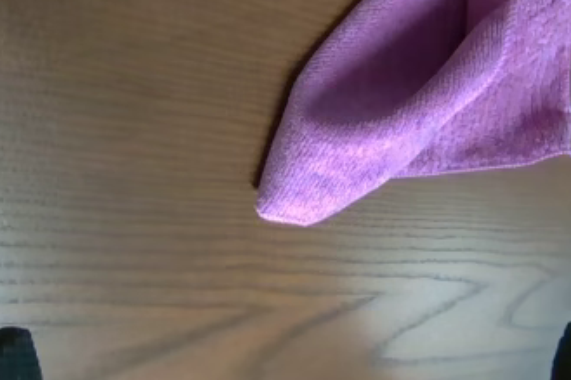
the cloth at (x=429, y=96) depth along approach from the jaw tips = 20.1 centimetres.
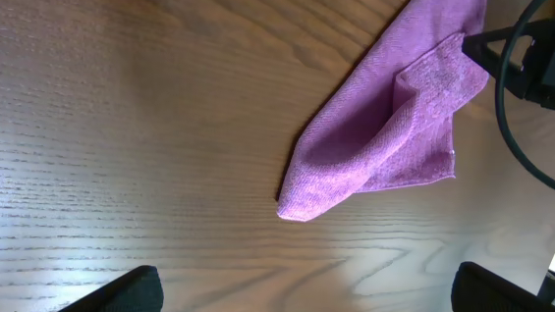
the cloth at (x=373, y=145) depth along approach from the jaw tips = 19.7 centimetres.
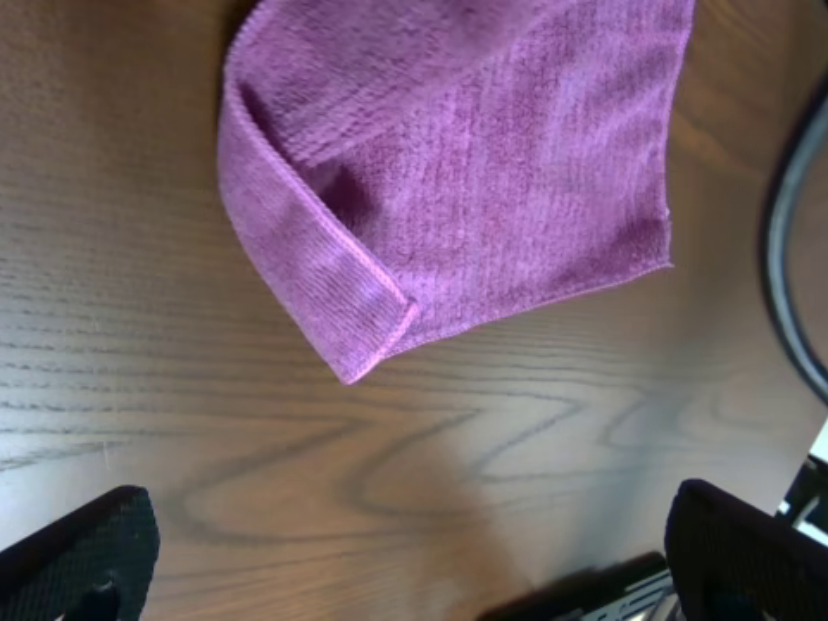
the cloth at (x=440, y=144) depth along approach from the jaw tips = 18.4 centimetres.
